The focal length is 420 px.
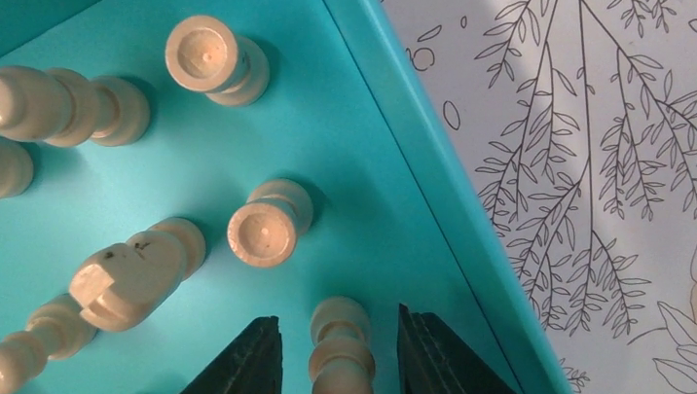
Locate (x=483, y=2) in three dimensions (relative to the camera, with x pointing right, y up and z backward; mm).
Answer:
(35, 50, -106)

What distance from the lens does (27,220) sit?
0.353 ft

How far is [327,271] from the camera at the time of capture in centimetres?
11.3

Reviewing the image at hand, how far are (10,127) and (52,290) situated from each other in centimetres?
6.2

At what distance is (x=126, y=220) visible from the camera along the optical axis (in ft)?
0.357

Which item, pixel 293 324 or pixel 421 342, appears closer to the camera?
pixel 421 342

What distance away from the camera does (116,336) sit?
4.46 inches

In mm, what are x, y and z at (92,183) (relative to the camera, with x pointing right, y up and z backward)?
(-67, 4, -107)

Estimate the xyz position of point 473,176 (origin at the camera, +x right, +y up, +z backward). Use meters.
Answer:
(0.034, 0.006, -0.113)

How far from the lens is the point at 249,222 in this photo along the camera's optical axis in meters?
0.081

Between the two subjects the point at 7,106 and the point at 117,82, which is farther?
the point at 117,82

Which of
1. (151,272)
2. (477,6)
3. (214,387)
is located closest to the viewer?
(214,387)

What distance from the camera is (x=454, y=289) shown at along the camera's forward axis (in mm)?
115

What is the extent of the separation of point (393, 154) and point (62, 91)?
7.3 cm

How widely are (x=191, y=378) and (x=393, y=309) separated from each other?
6.0cm

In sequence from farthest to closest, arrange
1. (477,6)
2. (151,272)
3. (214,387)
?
(477,6)
(151,272)
(214,387)

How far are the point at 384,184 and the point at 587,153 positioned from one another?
0.056 m

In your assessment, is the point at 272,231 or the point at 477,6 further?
the point at 477,6

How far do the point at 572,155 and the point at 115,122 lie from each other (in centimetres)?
11.5

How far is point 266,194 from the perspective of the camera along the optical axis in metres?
0.101

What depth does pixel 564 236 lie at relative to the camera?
0.383 feet

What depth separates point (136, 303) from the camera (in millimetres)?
76

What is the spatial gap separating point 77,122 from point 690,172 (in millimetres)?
151
